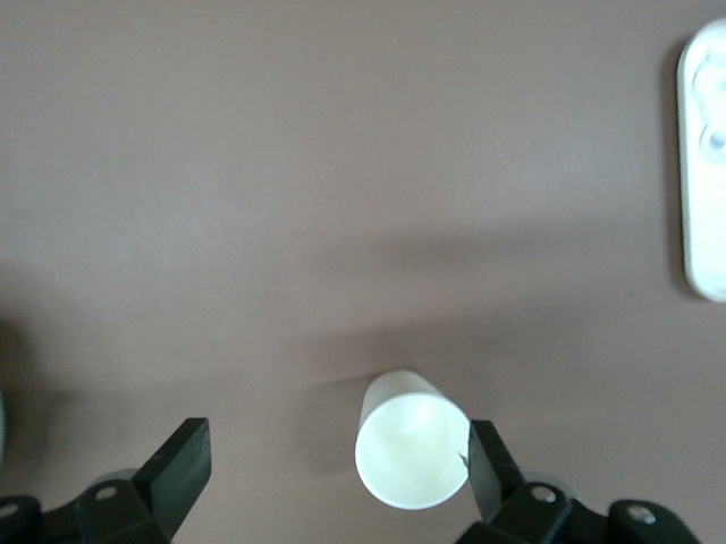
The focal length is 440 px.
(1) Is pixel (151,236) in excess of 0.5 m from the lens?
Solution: no
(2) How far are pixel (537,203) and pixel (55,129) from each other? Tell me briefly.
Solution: Close to 0.367 m.
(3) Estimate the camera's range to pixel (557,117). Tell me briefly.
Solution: Depth: 0.349 m.
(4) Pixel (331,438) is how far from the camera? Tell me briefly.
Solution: Somewhere near 0.354 m.
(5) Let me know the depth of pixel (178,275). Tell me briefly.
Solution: About 0.331 m from the camera.
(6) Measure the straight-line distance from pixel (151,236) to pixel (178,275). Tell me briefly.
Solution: Around 0.035 m, point to point.
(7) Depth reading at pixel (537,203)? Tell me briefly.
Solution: Roughly 0.354 m from the viewpoint.
